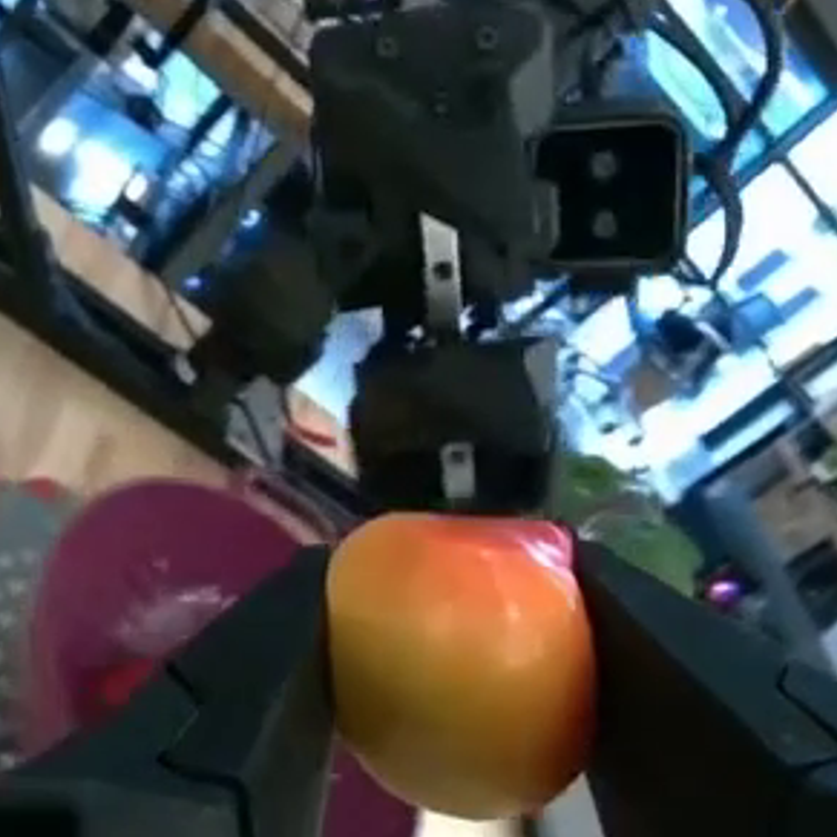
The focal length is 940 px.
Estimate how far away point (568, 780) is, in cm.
8.9
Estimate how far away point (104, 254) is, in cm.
80.1
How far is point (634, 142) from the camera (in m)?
0.278
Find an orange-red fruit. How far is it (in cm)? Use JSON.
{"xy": [455, 614], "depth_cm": 8.7}
